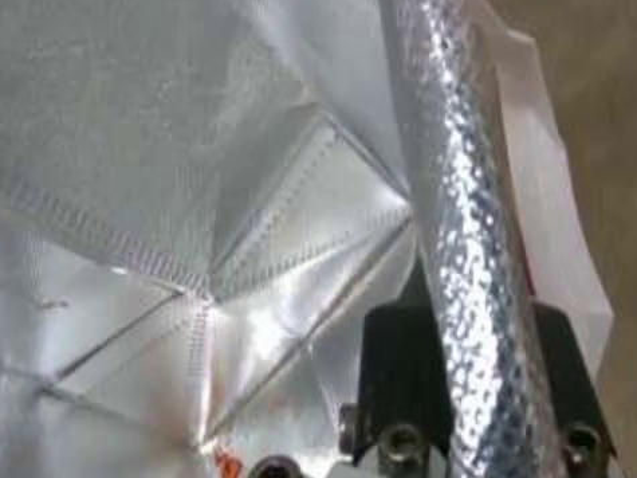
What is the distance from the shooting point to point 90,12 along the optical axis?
25.1 centimetres

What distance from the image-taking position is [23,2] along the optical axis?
24.6cm

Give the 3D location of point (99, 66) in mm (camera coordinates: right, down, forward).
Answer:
(-82, -49, 262)

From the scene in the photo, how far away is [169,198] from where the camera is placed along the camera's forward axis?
28.6cm

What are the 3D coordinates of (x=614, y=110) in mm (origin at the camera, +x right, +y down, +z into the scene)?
(507, -164, 1057)

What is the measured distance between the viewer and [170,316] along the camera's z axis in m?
0.299

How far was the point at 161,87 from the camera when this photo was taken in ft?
0.871

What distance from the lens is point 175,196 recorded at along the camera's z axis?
28.7 cm

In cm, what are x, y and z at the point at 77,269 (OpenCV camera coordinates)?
(-10.1, 1.0, 28.8)

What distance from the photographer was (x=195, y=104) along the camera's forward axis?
0.266m

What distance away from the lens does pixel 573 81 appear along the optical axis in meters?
1.149

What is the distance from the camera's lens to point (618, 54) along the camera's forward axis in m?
1.138
